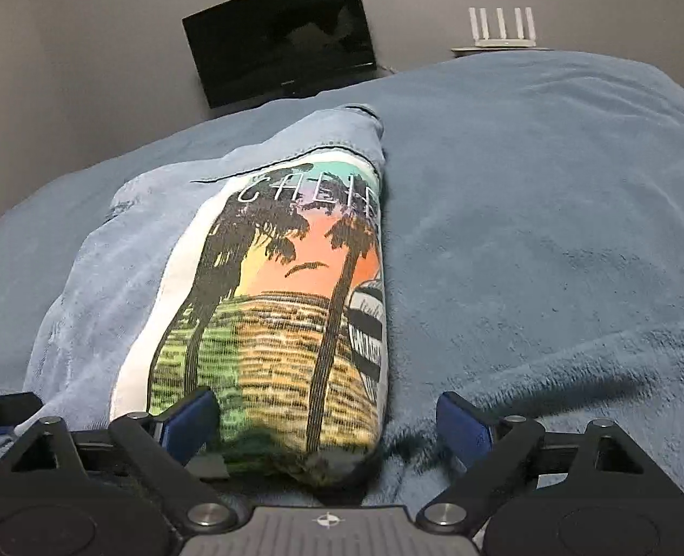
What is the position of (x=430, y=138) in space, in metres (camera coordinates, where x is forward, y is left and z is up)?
(0.487, -0.114, 0.178)

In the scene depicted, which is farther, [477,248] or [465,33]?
[465,33]

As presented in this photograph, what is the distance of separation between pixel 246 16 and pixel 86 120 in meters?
1.100

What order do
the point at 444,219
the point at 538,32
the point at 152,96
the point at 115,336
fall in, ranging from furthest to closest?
the point at 152,96, the point at 538,32, the point at 444,219, the point at 115,336

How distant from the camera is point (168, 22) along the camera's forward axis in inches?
57.41

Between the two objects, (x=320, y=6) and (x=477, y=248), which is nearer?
(x=477, y=248)

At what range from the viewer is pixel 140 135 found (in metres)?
1.773

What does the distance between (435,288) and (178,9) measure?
187.8cm

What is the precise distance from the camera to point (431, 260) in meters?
0.276

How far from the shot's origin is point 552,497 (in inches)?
2.14

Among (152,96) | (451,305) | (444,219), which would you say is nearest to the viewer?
(451,305)

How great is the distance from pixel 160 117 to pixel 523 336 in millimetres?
1977

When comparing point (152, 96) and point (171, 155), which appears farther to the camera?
point (152, 96)

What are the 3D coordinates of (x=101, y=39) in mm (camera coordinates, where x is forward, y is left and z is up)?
(1501, 1195, 1229)

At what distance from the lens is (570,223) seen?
0.268m

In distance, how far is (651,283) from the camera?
0.638 ft

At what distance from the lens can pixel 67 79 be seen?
1622 mm

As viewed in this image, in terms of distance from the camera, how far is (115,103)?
66.26 inches

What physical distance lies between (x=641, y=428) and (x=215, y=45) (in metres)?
1.763

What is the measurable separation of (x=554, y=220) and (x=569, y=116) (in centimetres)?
29.7

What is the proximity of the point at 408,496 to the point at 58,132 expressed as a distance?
254.1 cm

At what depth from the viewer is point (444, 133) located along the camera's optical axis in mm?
490

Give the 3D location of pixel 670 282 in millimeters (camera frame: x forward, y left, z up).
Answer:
(187, -204, 0)
